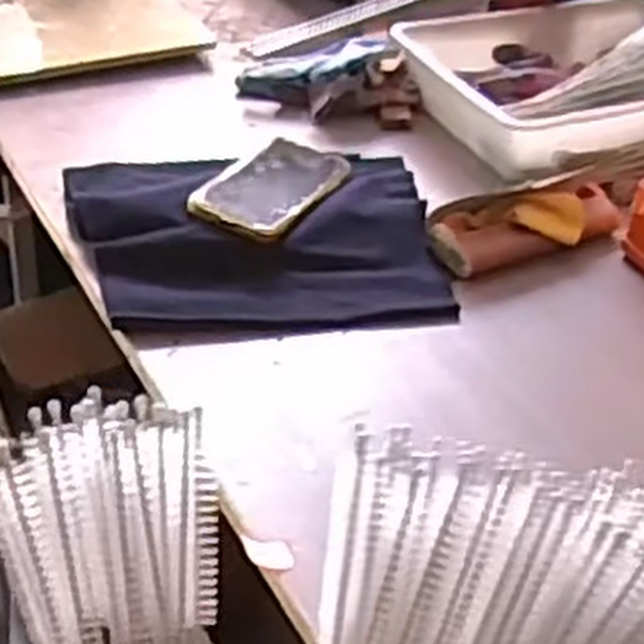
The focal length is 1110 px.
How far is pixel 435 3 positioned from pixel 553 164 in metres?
0.352

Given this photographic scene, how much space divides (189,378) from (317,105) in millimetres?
392

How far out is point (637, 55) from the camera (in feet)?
3.486

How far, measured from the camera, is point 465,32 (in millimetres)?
1131

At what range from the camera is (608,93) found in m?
1.032

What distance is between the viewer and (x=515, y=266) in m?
0.891

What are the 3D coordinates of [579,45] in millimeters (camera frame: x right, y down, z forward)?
(268, -289, 1171)

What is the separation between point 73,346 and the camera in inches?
49.29

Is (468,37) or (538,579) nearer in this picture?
(538,579)

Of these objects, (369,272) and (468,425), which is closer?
(468,425)

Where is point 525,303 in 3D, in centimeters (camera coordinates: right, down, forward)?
(15.4, -1.5, 85.6)

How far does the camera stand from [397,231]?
0.882 metres

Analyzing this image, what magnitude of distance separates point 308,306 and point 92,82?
0.436 m

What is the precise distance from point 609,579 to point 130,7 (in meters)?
1.000

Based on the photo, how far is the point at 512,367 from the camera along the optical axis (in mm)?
803

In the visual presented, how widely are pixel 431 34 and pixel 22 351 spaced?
1.861 ft

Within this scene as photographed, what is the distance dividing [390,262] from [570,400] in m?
0.173

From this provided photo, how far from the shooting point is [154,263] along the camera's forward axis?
32.48 inches

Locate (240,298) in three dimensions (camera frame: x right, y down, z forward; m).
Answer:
(-0.061, -0.017, 0.821)

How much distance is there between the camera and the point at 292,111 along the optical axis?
3.466 ft

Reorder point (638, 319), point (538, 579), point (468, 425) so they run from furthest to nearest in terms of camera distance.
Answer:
point (638, 319) > point (468, 425) > point (538, 579)

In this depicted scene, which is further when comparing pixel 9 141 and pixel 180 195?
pixel 9 141

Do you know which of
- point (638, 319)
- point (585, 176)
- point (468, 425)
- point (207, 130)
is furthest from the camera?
point (207, 130)
